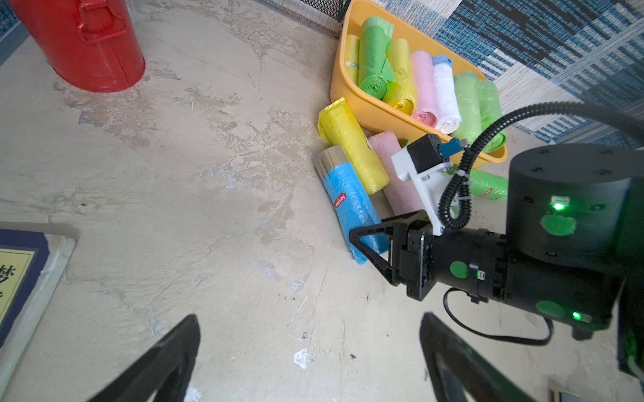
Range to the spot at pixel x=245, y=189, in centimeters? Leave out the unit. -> 28.3
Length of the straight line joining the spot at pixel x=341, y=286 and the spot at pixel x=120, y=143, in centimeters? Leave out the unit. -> 30.0
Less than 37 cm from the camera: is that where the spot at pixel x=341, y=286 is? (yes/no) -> Yes
